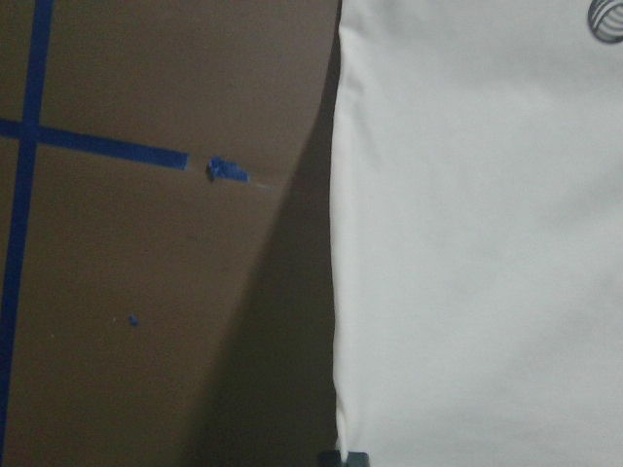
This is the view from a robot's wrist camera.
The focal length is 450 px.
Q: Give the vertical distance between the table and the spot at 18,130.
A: Relative to the table, the height of the spot at 18,130 is 0.0 cm.
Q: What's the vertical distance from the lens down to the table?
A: The lens's height over the table is 27.4 cm.
